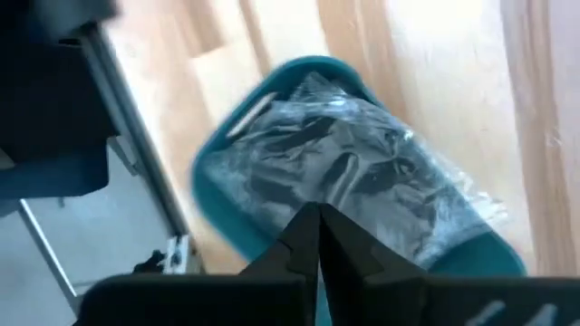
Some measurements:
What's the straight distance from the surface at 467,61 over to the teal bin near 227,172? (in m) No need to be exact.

0.14 m.

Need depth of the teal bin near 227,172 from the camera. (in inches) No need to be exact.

6 in.

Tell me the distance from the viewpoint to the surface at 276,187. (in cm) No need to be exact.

15 cm.

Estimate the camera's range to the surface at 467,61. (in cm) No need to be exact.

16 cm.

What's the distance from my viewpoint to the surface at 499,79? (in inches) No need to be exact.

6 in.

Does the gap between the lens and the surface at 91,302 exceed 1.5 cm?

Yes.

